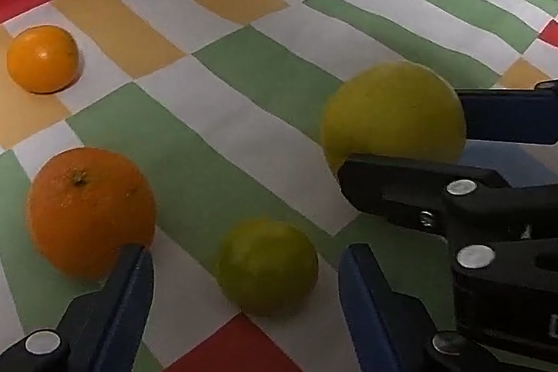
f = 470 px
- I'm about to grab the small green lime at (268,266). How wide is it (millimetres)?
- Looks like 30 mm.
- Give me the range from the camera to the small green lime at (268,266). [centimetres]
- It's about 12.5 cm away.
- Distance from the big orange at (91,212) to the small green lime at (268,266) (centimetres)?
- It's about 5.2 cm.
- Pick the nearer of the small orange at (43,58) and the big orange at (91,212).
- I'd say the big orange.
